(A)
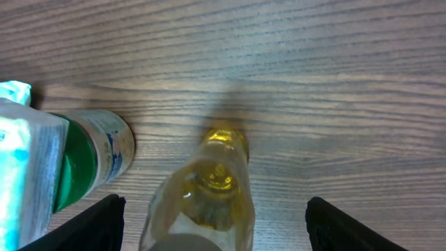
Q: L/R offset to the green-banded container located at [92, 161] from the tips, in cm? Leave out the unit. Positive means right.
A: -8.6
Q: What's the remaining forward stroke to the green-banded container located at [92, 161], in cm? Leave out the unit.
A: 5.3
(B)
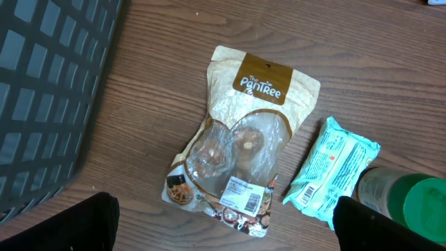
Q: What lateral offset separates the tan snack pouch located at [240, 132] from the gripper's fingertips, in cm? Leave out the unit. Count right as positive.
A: +2.1
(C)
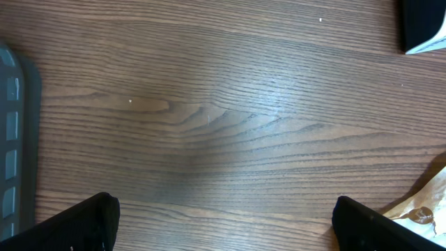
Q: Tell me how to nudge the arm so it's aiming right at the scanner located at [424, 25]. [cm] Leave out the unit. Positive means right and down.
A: (+20.7, -6.3)
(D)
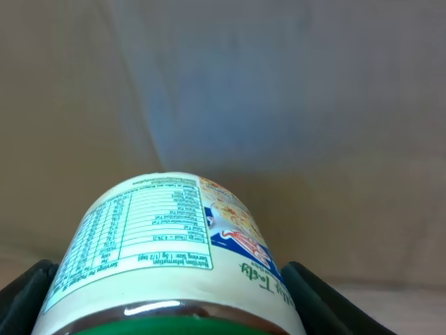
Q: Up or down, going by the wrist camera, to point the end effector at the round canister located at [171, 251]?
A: up
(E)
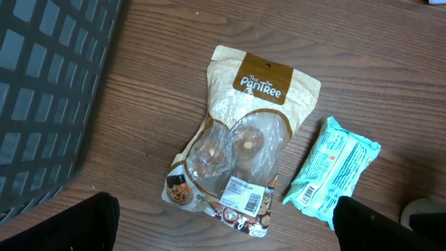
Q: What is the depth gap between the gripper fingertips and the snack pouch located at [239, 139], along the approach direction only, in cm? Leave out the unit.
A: 17.5
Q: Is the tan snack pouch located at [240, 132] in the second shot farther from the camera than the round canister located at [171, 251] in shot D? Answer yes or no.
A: yes
